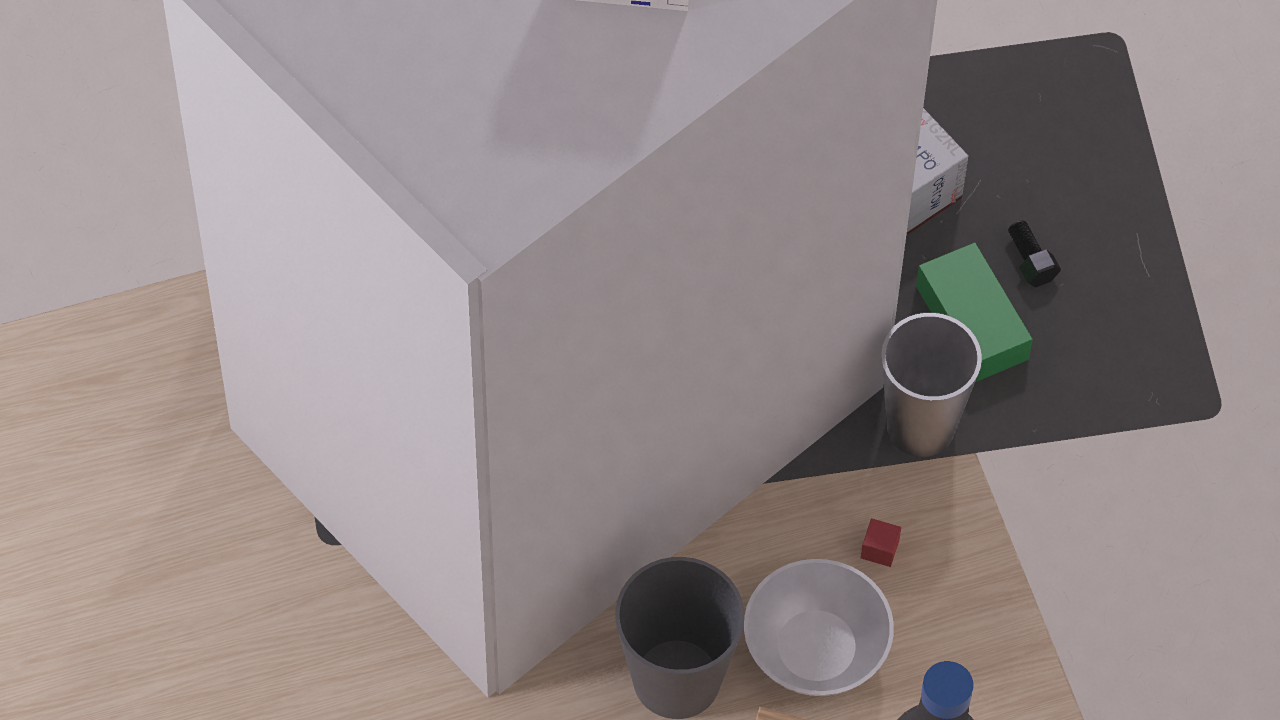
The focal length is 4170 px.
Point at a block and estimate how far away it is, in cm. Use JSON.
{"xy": [976, 306], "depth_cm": 312.4}
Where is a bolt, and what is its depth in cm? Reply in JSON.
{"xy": [1033, 256], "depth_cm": 315.4}
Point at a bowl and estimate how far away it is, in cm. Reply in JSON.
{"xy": [818, 627], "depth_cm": 302.6}
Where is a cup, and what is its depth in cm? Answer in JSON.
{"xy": [927, 381], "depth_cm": 309.9}
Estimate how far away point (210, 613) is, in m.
3.03
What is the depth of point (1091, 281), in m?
3.17
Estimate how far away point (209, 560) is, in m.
3.05
